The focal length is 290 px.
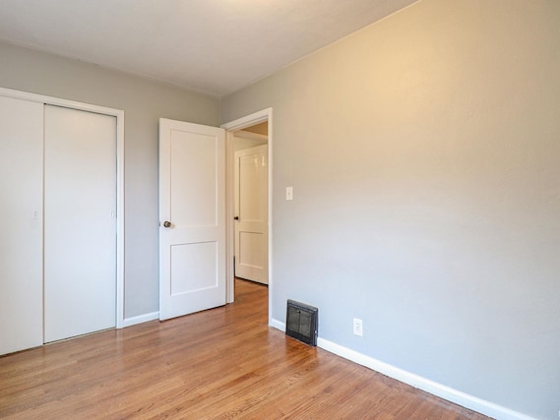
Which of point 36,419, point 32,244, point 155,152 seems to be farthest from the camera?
point 155,152

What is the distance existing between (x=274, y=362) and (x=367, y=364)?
0.67 m

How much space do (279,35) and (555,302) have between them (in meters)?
2.31

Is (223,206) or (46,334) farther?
(223,206)

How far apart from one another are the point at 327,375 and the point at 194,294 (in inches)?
66.4

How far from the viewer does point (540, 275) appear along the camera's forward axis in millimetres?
1466

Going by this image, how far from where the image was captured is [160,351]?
7.41 feet

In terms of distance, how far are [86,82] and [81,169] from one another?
2.57 feet

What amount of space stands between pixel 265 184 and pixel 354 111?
227 cm

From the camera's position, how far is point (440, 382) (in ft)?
5.80

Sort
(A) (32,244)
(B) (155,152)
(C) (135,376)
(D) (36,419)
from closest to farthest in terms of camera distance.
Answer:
(D) (36,419) → (C) (135,376) → (A) (32,244) → (B) (155,152)

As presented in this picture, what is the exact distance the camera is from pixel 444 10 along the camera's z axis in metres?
1.74

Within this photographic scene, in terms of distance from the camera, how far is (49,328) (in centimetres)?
235

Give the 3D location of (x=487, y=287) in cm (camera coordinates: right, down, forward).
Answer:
(111, 42, 161)

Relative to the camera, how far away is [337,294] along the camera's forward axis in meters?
2.28

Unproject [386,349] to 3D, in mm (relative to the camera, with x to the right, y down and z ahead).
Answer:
(722, 954, 2010)

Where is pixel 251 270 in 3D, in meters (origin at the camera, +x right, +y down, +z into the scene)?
(-0.45, 0.93, 4.48)

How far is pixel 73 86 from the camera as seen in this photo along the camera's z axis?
2.44 m

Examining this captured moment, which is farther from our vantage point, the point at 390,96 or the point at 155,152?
the point at 155,152

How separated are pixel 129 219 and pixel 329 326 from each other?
6.82 ft

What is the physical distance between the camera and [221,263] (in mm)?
3298

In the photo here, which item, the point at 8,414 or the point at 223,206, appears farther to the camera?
the point at 223,206

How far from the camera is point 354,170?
7.10 ft
